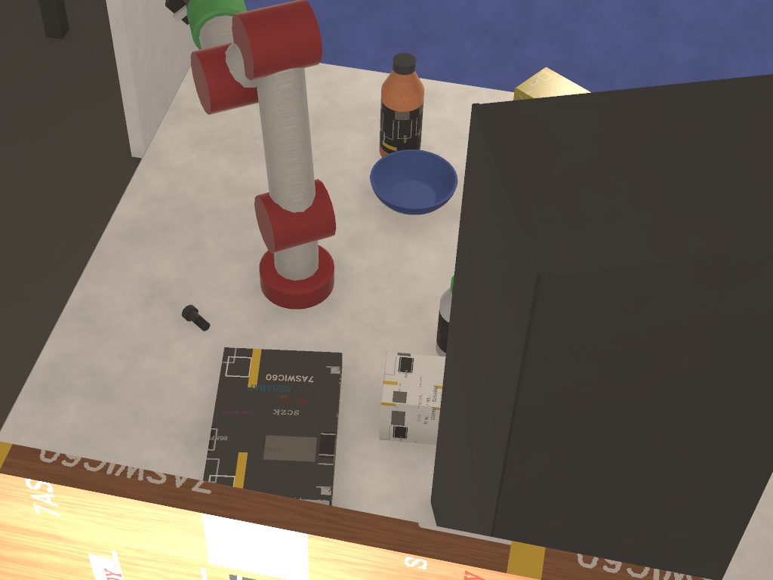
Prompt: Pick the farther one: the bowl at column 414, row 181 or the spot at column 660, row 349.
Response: bowl at column 414, row 181

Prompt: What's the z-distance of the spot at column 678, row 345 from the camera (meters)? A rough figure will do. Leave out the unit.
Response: 0.9

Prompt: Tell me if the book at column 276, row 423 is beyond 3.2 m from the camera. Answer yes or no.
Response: No

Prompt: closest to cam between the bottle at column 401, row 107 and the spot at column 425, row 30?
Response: bottle at column 401, row 107

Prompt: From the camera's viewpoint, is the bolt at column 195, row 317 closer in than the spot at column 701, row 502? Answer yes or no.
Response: No

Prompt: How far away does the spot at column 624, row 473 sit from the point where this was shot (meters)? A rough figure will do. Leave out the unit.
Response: 1.0

